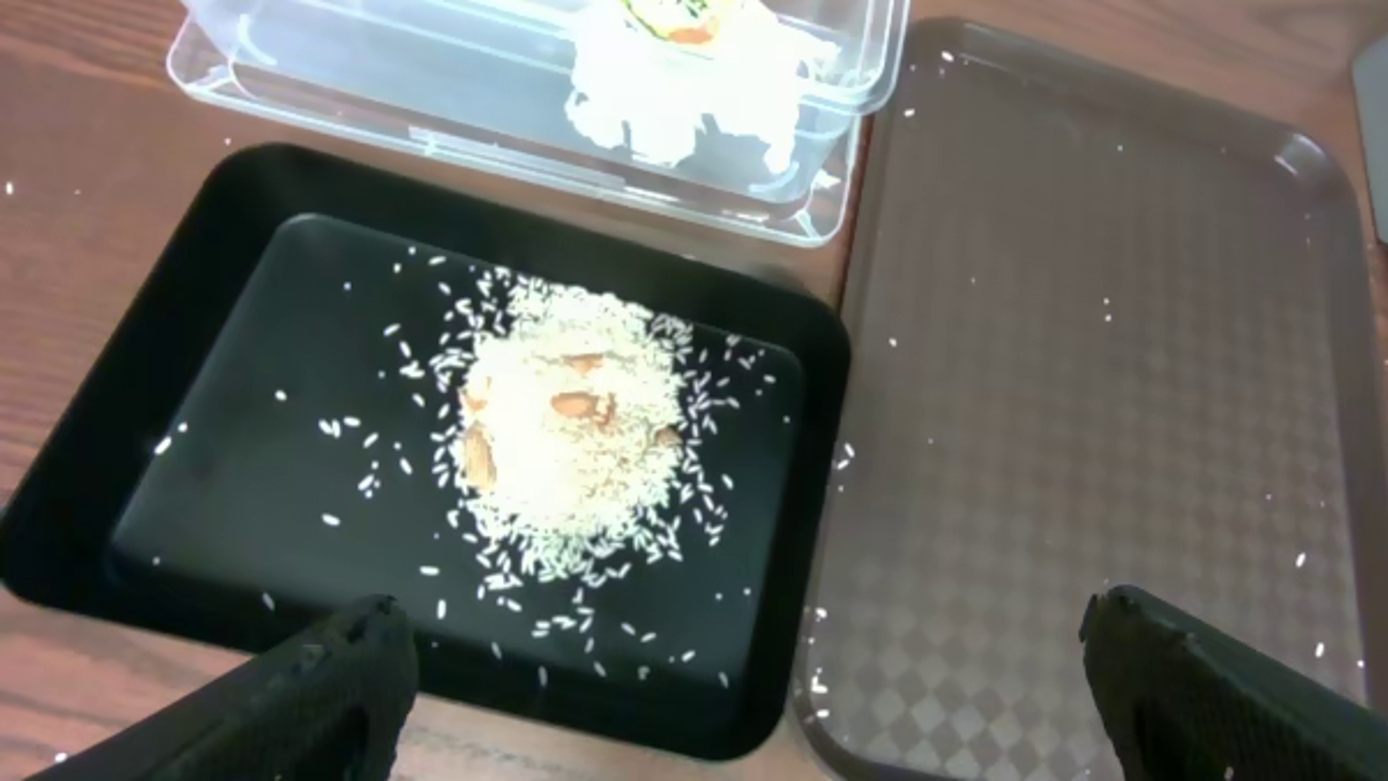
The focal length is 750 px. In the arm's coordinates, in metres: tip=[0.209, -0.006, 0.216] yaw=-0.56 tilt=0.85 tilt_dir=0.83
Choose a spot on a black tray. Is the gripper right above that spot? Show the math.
Black tray: at (155, 541)
Spot straight below the gripper: (629, 650)
Error right in the image ~ -0.180 m
Error up in the image ~ 0.036 m
Image right, in the arm's axes = (cos(yaw), sin(yaw)) = (cos(-0.56), sin(-0.56)) = (0.847, -0.531)
Image up, in the arm's axes = (-sin(yaw), cos(yaw)) = (0.531, 0.847)
Move = error right * image right + error up * image up = -0.180 * (0.847, -0.531) + 0.036 * (0.531, 0.847) = (-0.133, 0.126) m
New position = tip + move = (0.209, -0.006) + (-0.133, 0.126) = (0.076, 0.120) m
Distance to move = sqrt((-0.133)**2 + 0.126**2) = 0.183 m
Lined up (within 0.02 m)? 0.183 >= 0.02, so no
